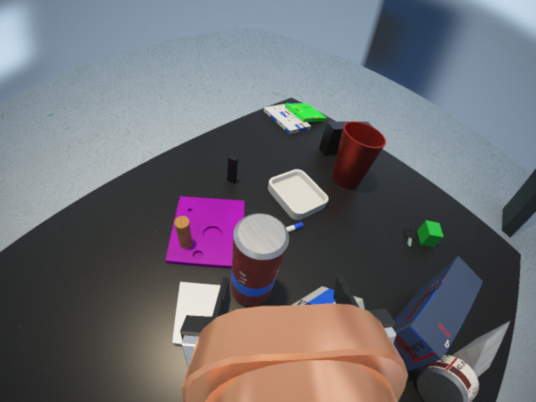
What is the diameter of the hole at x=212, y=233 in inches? approx. 1.1 inches
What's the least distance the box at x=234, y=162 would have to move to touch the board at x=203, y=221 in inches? approx. 1.8 inches
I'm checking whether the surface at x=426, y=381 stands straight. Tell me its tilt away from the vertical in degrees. approx. 0 degrees
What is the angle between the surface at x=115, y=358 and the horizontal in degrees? approx. 0 degrees
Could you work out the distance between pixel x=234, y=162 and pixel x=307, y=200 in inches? approx. 5.6 inches
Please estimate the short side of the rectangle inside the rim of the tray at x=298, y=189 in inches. approx. 2.7 inches
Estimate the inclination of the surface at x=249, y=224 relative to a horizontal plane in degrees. approx. 0 degrees
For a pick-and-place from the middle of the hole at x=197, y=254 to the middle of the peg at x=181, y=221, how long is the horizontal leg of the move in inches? approx. 1.0 inches
